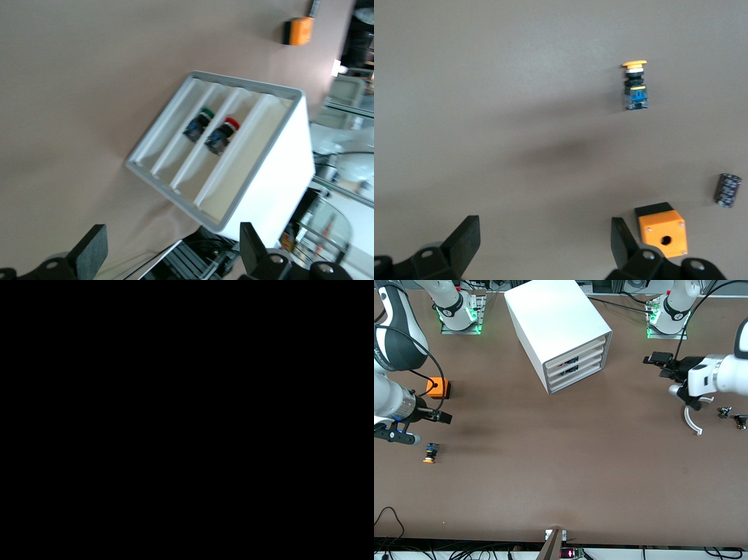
camera-to-black cylinder at (728, 189) distance: 43.4 cm
the black cylinder at (728, 189) ↔ the point at (455, 172) distance: 53.5 cm
the point at (455, 172) z-depth: 45.0 cm
the point at (441, 129) depth from viewpoint: 42.6 cm
the point at (609, 98) / the point at (684, 90) distance: 13.7 cm
Euclidean the point at (511, 124)–the point at (555, 98): 9.4 cm
